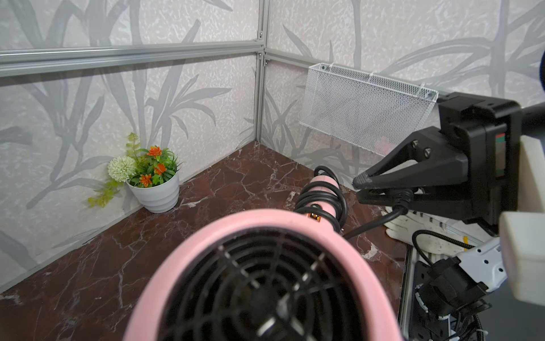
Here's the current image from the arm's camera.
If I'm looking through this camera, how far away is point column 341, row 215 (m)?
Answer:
0.179 m
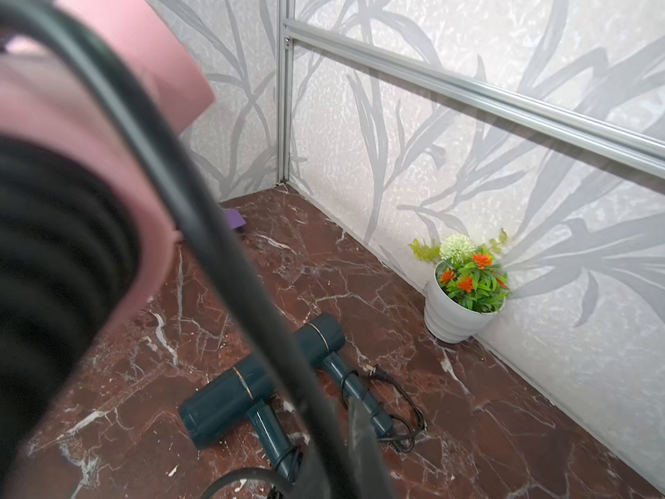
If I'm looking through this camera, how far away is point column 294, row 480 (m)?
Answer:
0.332 m
